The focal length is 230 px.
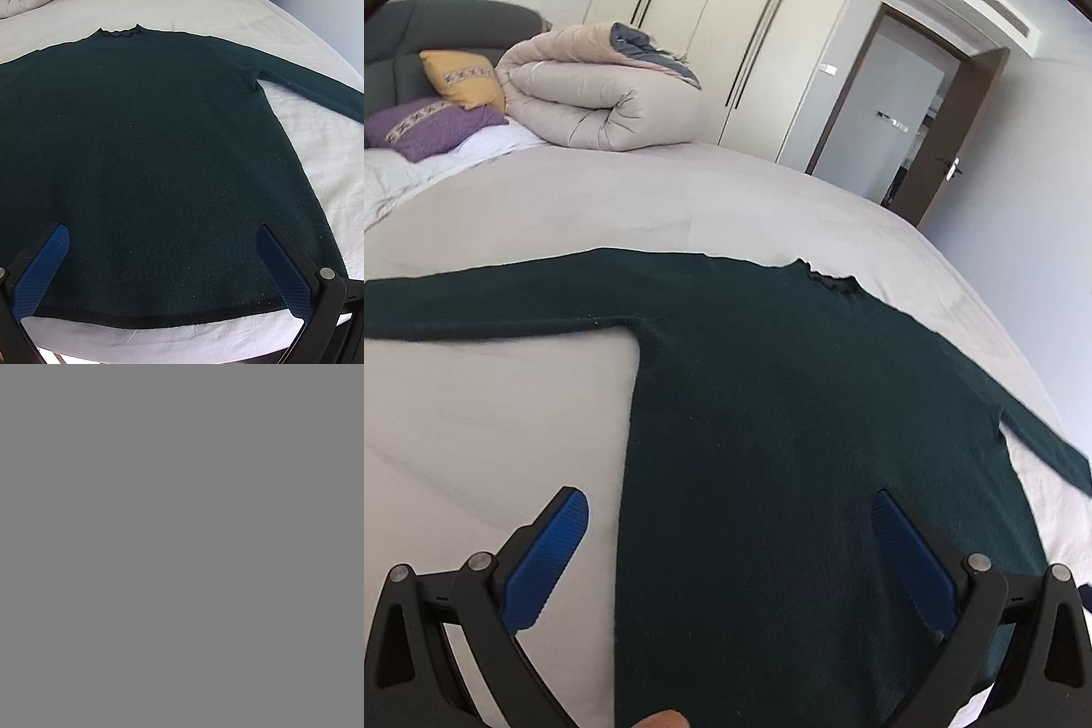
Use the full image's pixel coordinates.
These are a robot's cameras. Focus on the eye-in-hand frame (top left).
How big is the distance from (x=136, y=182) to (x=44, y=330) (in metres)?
0.198

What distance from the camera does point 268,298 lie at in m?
0.191

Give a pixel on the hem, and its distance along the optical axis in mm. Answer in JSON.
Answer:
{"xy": [161, 318], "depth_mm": 177}

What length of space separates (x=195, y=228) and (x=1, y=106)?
39.9 centimetres

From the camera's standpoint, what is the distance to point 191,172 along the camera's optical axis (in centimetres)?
26.9

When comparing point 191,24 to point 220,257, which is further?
point 191,24

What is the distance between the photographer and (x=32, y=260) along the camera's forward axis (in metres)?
0.074

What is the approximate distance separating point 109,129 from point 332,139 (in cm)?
36.2

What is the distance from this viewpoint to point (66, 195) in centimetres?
23.7

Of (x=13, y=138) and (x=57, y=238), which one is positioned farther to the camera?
(x=13, y=138)

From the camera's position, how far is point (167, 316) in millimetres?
179

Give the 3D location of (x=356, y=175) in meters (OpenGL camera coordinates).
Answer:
(0.280, 0.001, -0.287)

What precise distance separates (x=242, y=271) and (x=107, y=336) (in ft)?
0.470

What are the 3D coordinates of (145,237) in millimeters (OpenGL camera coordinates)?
(-35, -55, -220)

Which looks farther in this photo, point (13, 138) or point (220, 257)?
point (13, 138)

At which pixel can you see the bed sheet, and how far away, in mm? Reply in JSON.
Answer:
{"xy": [353, 180], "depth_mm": 282}

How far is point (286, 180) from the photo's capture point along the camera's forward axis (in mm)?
268

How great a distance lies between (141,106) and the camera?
333mm

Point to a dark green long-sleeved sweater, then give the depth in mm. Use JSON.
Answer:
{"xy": [132, 151], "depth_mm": 286}

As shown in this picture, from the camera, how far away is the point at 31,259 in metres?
0.074
